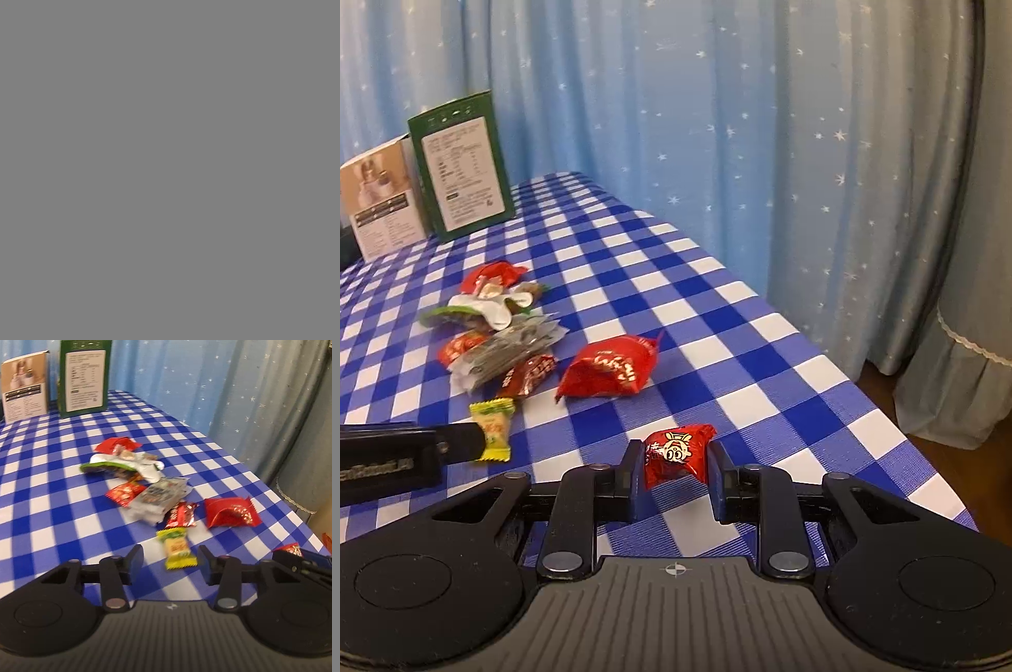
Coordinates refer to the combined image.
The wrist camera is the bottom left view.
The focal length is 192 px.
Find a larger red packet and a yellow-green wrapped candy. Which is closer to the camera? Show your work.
Larger red packet: pixel (230, 513), depth ≈ 21.2 cm
Yellow-green wrapped candy: pixel (178, 549), depth ≈ 18.3 cm
Comparison: 18.3 < 21.2
Closer to the camera: yellow-green wrapped candy
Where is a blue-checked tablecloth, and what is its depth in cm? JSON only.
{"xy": [36, 494], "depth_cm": 20.8}
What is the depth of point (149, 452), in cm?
31.9
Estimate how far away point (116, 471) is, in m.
0.254
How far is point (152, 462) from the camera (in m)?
0.257
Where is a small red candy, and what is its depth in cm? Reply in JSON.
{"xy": [291, 548], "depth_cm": 16.4}
